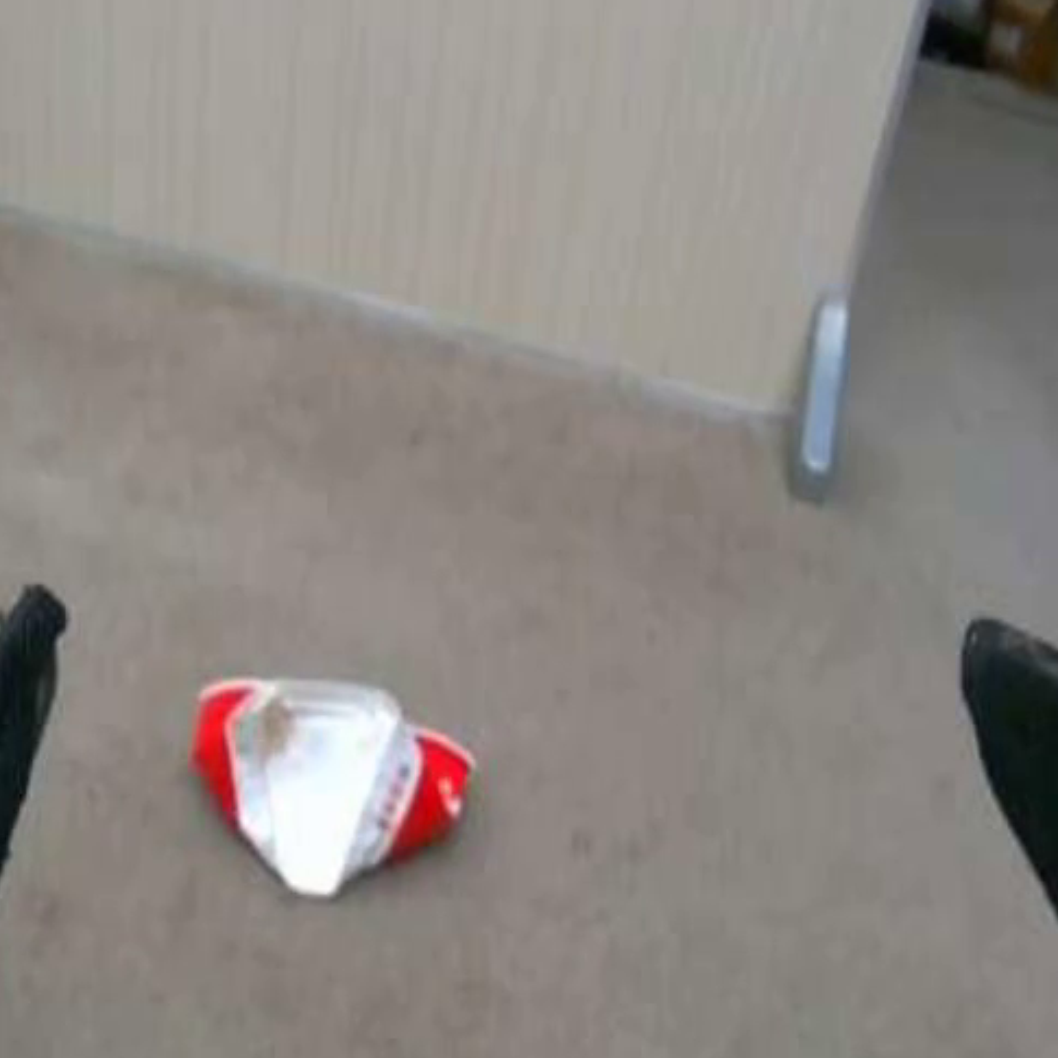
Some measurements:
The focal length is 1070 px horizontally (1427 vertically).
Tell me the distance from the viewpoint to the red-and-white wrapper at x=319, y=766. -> 58.1 centimeters
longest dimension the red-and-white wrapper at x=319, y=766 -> 14.6 centimeters
